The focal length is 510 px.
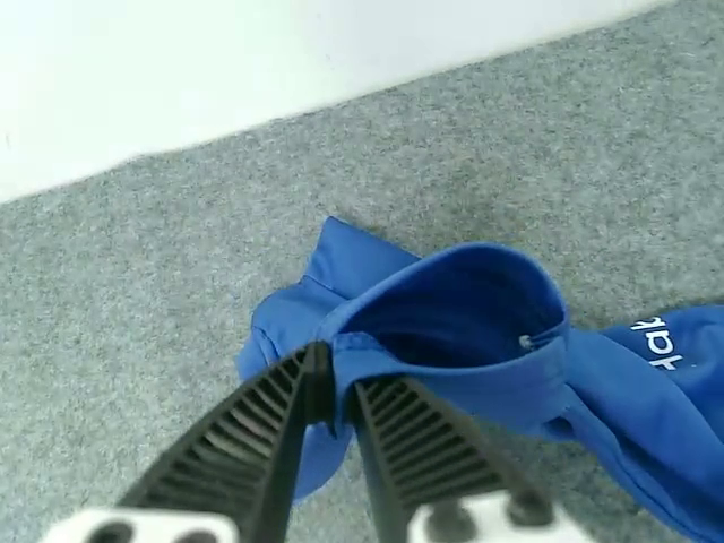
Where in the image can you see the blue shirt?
[476, 329]

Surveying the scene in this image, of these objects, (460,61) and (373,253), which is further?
(460,61)

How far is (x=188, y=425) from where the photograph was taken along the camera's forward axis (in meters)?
0.323

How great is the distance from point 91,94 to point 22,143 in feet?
0.211

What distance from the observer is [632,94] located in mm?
352

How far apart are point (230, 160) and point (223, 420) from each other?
1.035 feet

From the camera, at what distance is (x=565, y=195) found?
335 millimetres

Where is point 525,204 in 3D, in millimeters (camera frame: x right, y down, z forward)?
(109, -45, 338)

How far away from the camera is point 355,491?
29.3 centimetres

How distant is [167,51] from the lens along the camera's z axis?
1.028 ft

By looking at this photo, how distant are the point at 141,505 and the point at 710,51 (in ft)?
1.424

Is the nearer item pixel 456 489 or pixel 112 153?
pixel 456 489

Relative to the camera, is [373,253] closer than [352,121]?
Yes

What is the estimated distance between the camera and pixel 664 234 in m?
0.316

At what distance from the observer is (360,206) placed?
35.6cm

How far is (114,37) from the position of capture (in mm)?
294

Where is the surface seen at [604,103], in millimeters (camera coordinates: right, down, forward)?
(168, -116, 353)

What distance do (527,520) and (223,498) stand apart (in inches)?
1.82
